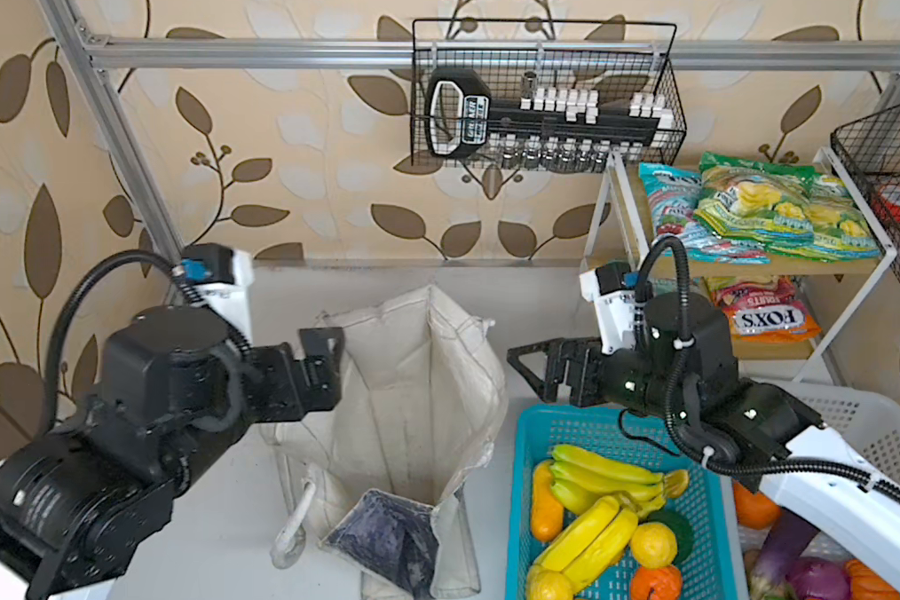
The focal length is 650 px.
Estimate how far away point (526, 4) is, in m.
0.899
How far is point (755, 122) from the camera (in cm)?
102.7
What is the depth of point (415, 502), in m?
0.655
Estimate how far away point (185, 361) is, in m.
0.384
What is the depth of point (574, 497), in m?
0.871
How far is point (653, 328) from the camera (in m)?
0.564
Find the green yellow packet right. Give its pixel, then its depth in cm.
(840, 229), 76.2 cm
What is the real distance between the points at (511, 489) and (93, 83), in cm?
83.4
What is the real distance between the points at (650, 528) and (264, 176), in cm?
82.2
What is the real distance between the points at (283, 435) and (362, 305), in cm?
39.5
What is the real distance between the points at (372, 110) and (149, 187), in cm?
41.6
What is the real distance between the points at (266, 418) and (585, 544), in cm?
46.9
